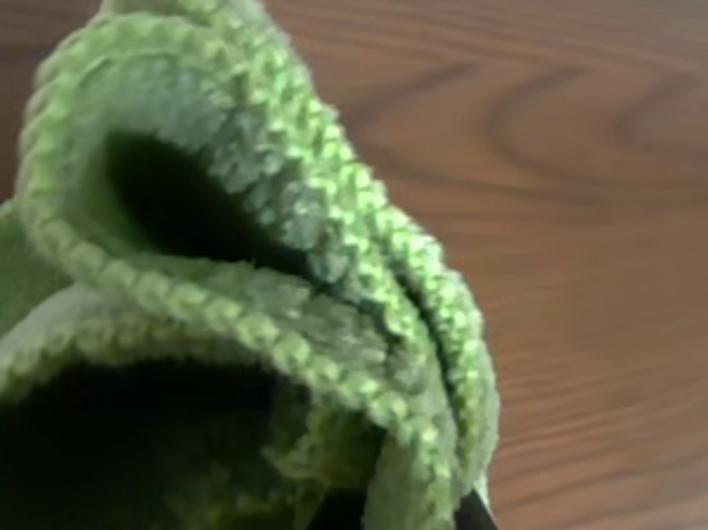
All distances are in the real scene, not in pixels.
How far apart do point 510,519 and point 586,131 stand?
0.225 metres

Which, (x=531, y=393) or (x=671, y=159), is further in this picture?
(x=671, y=159)

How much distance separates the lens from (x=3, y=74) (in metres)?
0.291

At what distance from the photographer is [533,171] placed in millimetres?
415

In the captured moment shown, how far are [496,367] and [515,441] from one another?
0.035 m

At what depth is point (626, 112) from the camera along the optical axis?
46.8 centimetres

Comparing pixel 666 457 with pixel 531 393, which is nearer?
pixel 531 393

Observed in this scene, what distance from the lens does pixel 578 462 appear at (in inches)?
14.97

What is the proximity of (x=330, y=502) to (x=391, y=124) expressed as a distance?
30.8cm

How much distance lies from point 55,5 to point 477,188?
21.0cm

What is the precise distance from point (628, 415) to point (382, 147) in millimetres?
193

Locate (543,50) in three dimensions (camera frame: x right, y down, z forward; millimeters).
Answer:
(112, -127, 444)

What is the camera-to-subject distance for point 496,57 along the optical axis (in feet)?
1.384

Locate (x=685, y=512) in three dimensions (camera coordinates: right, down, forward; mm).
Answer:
(177, 132, 407)

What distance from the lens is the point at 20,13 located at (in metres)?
0.299

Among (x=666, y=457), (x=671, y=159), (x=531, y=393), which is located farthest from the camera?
(x=671, y=159)

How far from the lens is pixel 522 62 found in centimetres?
43.2

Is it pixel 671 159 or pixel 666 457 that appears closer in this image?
pixel 666 457

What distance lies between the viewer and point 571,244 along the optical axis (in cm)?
41.5

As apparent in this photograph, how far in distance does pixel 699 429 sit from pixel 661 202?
136 mm

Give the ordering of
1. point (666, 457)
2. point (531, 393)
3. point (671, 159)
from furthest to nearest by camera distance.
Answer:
1. point (671, 159)
2. point (666, 457)
3. point (531, 393)

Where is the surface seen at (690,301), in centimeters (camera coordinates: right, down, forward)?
(20.2, 2.2, 45.2)

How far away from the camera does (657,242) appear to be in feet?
1.478
